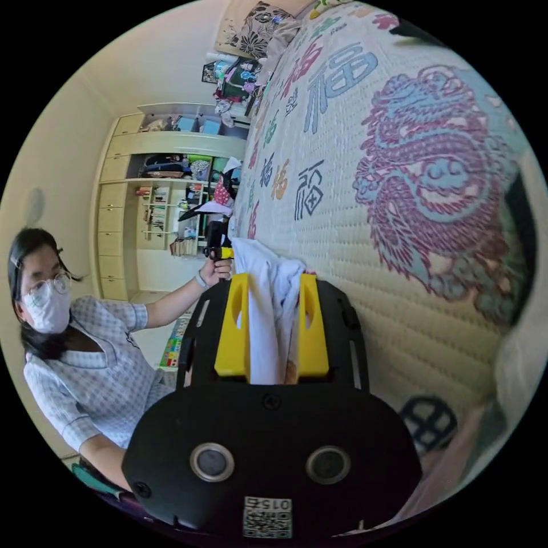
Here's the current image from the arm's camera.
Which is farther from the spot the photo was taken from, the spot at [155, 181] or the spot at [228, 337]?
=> the spot at [155, 181]
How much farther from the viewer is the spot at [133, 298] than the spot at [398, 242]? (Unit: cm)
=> 211.3 cm
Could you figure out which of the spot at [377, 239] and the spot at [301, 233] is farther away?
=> the spot at [301, 233]
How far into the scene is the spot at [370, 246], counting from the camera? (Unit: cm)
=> 8.3 cm
